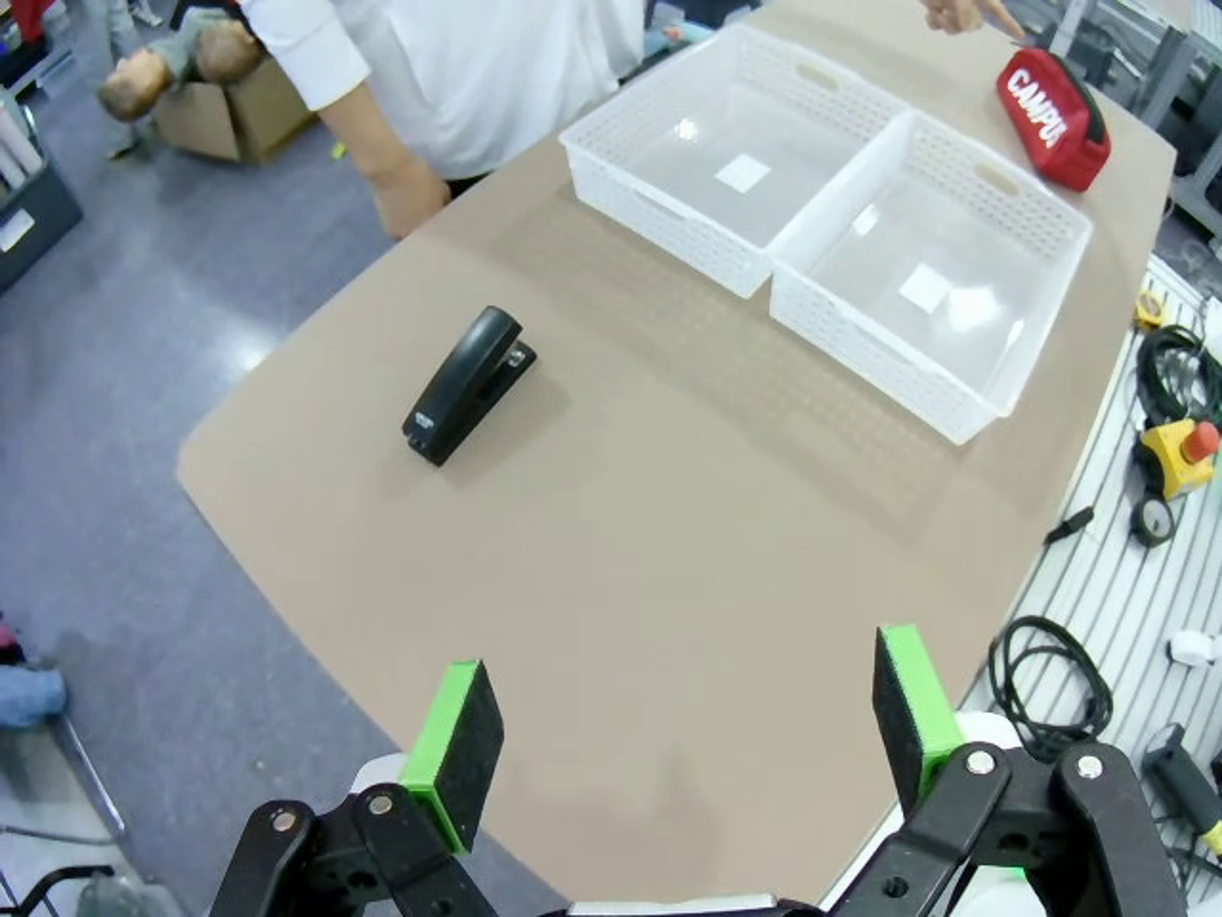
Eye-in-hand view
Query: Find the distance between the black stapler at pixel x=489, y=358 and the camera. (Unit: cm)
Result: About 49cm
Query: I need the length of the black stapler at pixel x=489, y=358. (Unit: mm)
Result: About 118mm
